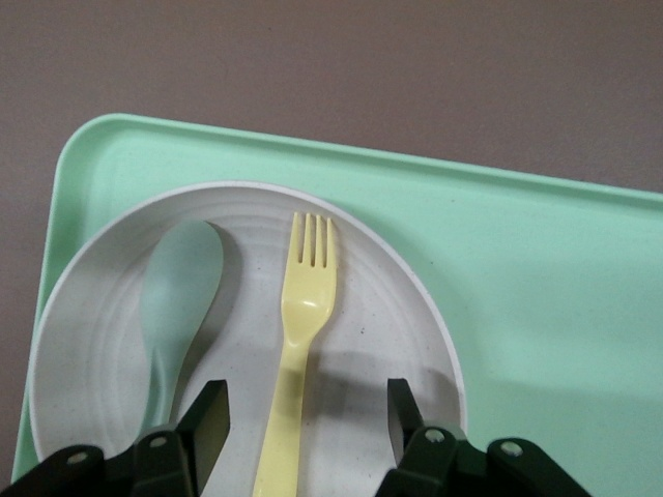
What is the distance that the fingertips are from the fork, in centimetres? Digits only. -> 4.8
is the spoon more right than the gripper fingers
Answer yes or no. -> No.
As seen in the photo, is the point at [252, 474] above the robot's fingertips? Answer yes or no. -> No.
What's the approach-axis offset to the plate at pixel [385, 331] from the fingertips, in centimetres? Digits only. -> 1.8
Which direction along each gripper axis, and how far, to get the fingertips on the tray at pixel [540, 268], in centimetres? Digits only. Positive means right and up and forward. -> (10.3, 4.9, 1.9)
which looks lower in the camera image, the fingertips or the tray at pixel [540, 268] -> The fingertips.
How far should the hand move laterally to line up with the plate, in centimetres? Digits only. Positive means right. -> 3.4
